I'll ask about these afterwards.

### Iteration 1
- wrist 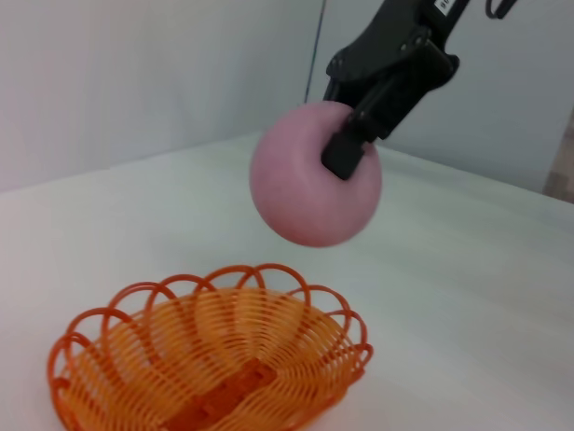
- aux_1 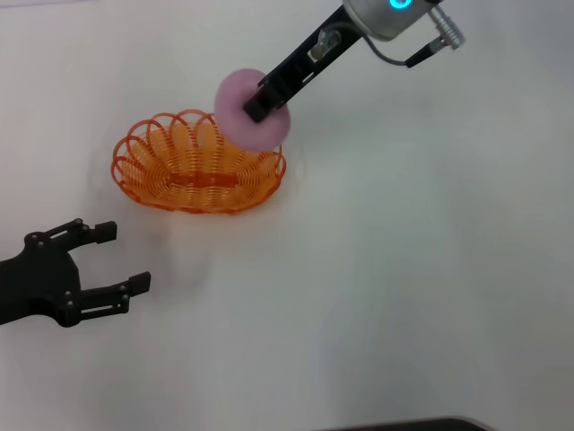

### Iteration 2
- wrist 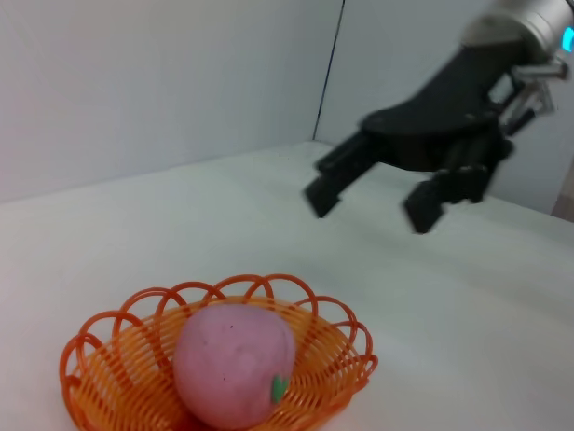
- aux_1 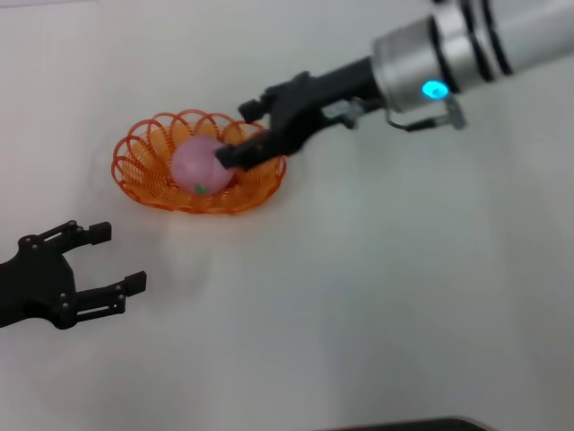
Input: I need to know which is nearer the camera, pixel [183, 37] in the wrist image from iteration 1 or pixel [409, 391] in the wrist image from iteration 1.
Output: Pixel [409, 391] in the wrist image from iteration 1
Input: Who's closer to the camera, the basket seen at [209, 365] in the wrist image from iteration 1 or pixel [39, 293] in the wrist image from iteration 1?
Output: The basket seen at [209, 365] in the wrist image from iteration 1
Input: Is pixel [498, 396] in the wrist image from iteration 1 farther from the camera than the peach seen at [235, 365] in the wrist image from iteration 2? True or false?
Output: True
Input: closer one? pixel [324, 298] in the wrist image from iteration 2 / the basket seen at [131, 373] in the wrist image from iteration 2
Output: The basket seen at [131, 373] in the wrist image from iteration 2
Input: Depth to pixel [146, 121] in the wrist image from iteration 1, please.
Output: Approximately 60.4cm
